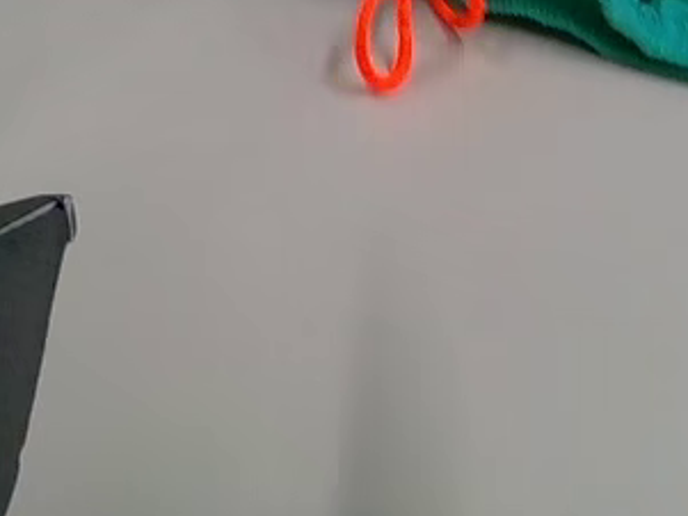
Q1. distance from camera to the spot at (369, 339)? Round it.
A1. From the viewpoint of this photo, the spot at (369, 339) is 20 cm away.

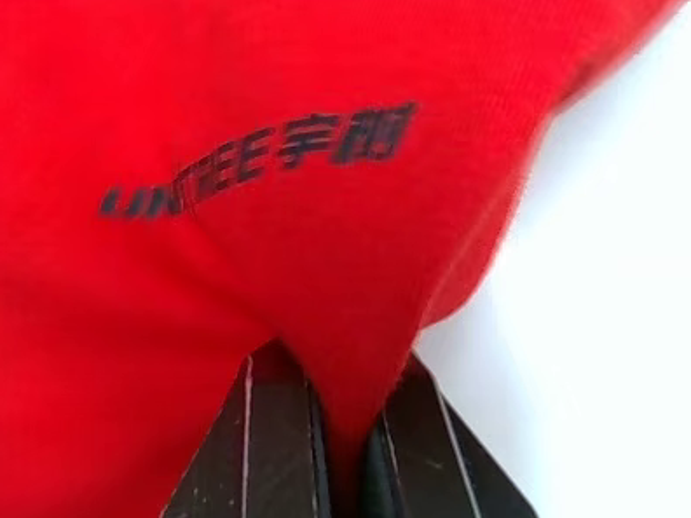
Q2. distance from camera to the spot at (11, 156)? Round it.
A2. From the viewpoint of this photo, the spot at (11, 156) is 11 cm away.

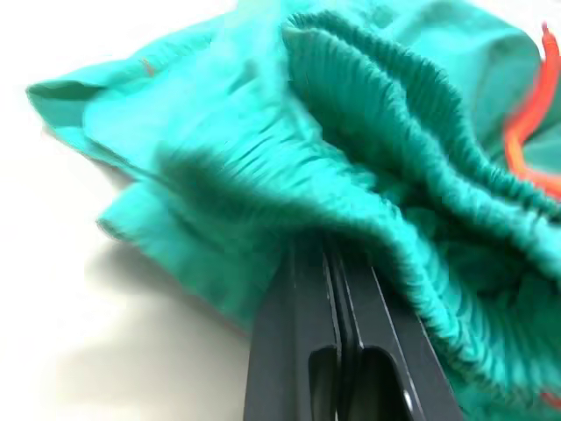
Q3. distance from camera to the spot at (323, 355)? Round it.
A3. From the viewpoint of this photo, the spot at (323, 355) is 5 cm away.

